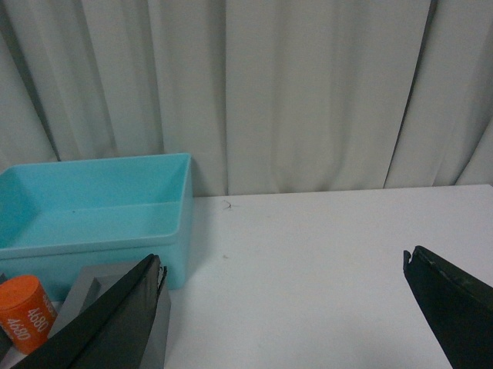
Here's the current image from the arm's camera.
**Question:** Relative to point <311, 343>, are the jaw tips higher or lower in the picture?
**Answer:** Higher

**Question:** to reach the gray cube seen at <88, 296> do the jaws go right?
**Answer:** No

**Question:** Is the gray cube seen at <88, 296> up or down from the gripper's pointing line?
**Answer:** down

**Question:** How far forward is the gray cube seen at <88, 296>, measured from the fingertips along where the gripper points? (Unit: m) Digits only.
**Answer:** 0.142

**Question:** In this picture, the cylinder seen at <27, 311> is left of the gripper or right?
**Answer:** left

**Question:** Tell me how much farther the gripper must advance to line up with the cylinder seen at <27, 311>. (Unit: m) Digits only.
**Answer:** 0.132

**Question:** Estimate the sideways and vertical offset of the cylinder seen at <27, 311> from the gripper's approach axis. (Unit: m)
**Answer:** left 0.236, then down 0.199

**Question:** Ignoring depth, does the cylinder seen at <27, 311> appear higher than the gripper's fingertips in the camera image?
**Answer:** No

